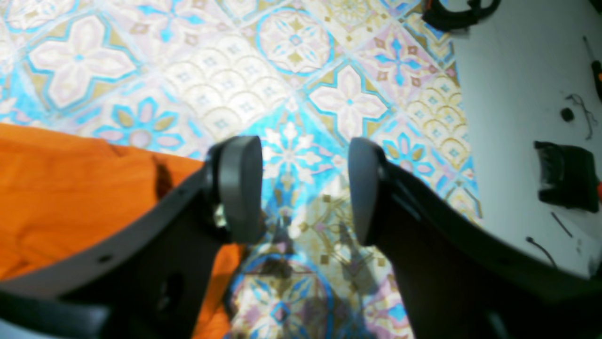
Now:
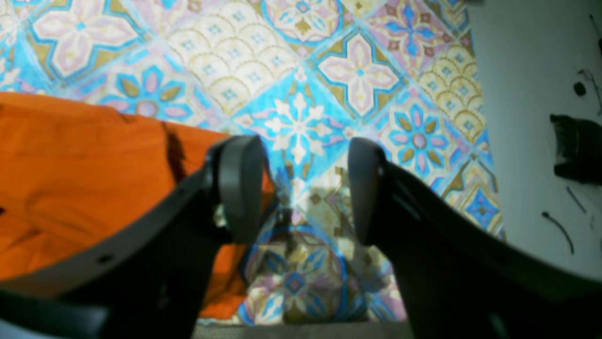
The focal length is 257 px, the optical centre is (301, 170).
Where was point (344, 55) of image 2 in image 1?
[334, 86]
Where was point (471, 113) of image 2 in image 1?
[456, 141]
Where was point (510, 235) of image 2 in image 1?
hidden
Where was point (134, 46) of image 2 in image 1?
[131, 78]
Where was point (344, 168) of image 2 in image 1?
[332, 195]
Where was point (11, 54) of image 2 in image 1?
[7, 83]
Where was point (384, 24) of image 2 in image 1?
[373, 56]
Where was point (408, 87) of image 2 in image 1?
[396, 116]
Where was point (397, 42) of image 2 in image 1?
[385, 73]
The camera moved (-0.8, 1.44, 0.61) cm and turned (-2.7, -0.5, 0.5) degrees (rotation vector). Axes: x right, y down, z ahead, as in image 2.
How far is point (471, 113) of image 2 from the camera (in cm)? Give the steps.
Match in image 1: (456, 141)
Lens distortion: small
With the camera's turn undone = (456, 141) rotated by (2.7, 0.5, -0.5) degrees = (460, 127)
Disparity in y = 127 − 113 = 14 px
Pixels from centre = 127 − 170 = -43 px
Depth = (focal length × move down − pixels from centre × move ahead) / disparity = (257 × 1.44 − (-43) × 0.61) / 14 = (370.08 − (-26.23)) / 14 = 396.31 / 14 = 28.3 cm
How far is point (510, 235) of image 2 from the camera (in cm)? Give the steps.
Match in image 1: hidden, so can't triangulate
Depth ≈ 25.6 cm
